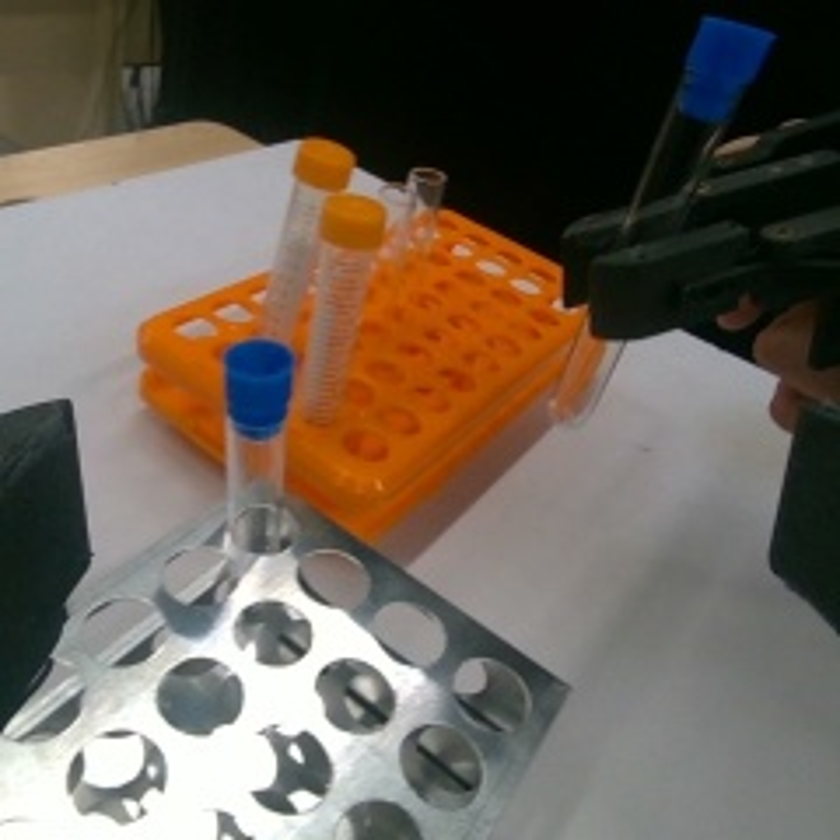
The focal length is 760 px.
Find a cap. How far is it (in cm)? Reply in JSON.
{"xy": [260, 358], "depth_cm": 17.0}
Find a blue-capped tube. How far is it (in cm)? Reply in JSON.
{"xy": [729, 47], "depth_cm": 16.8}
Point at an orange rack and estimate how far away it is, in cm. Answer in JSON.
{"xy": [467, 327], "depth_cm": 36.6}
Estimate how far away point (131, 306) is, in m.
0.396
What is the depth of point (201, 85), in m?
1.403
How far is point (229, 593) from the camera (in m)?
0.183
